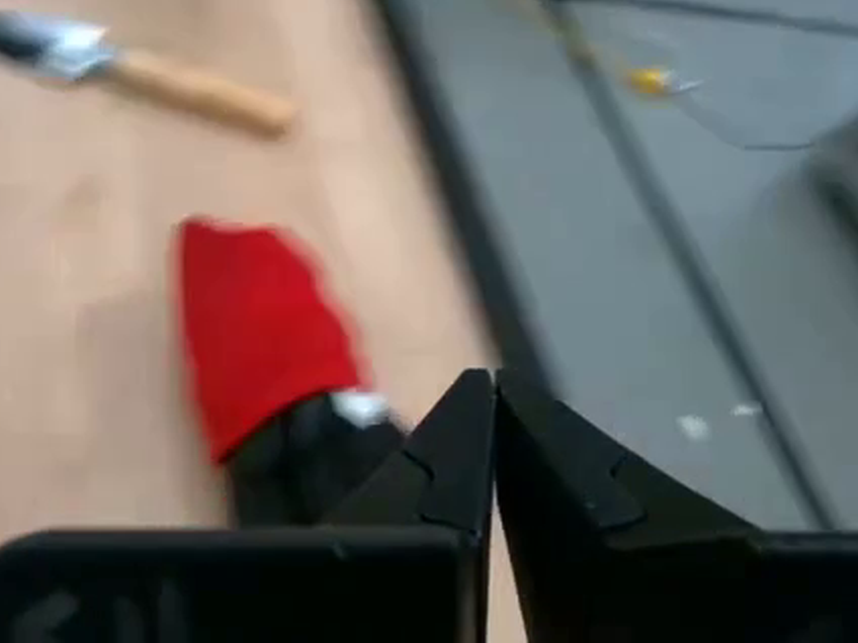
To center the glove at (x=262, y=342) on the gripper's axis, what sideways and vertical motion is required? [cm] Shift 7.3 centimeters left and 5.4 centimeters down.
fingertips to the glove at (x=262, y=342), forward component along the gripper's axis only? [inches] 5.1 inches or so.
